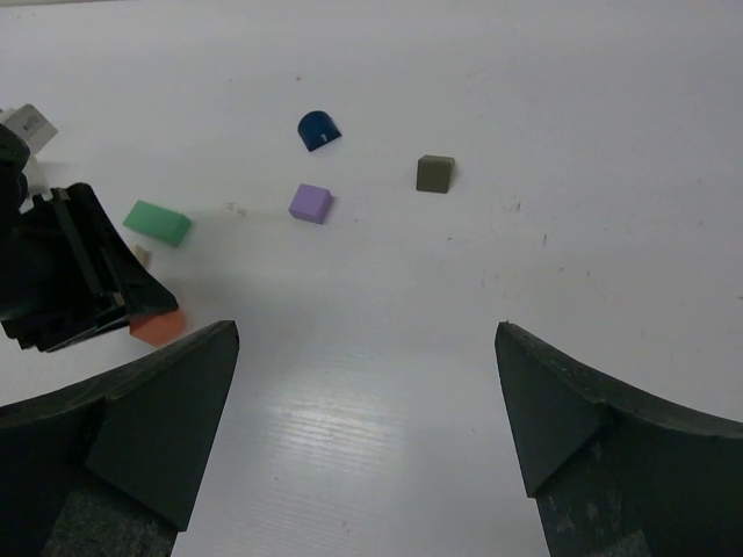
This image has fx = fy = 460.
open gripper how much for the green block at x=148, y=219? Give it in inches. 1.2 inches
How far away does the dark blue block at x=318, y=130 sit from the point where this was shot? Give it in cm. 44.2 centimetres
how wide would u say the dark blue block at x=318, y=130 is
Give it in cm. 3.4 centimetres
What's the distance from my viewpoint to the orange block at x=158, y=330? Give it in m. 0.378 metres
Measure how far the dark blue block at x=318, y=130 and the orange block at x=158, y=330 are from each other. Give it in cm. 23.3 centimetres
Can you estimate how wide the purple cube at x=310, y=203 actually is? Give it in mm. 32 millimetres
